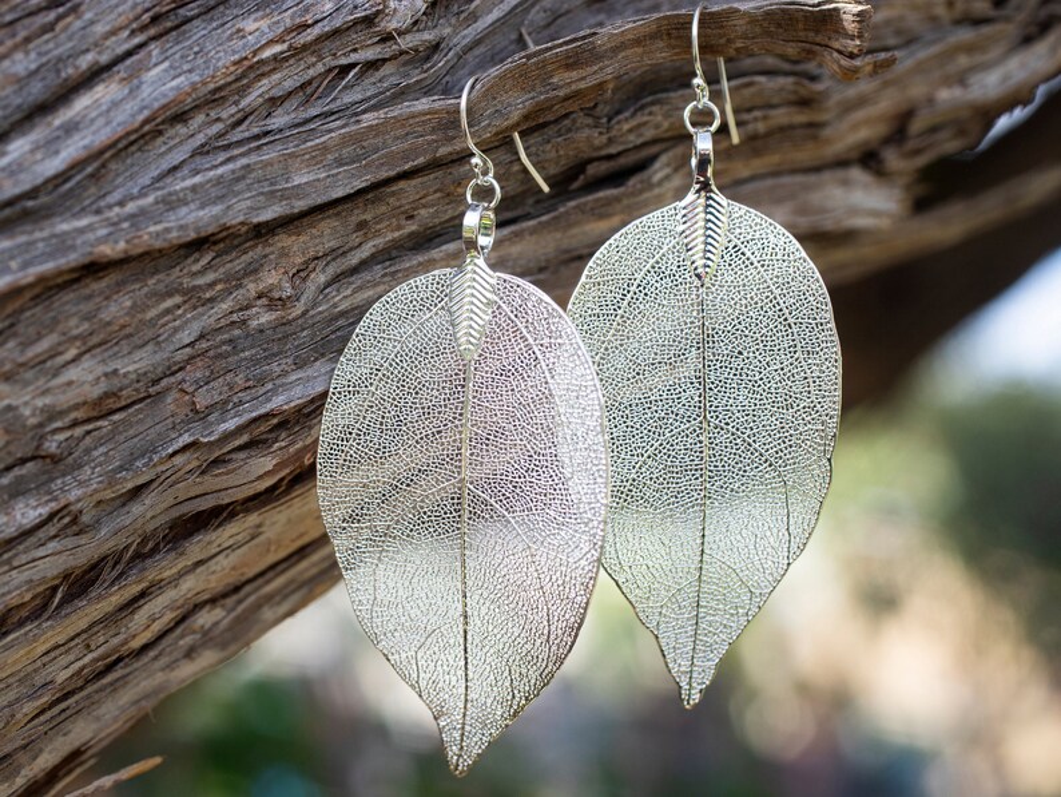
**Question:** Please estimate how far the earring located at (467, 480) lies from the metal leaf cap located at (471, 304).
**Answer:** 2.1 centimetres

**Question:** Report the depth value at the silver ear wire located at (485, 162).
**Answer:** 21.2 centimetres

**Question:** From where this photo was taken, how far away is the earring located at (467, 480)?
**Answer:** 19.6 centimetres

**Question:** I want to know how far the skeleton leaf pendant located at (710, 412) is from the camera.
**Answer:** 20.4 centimetres

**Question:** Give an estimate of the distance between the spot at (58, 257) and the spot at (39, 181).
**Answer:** 0.9 centimetres

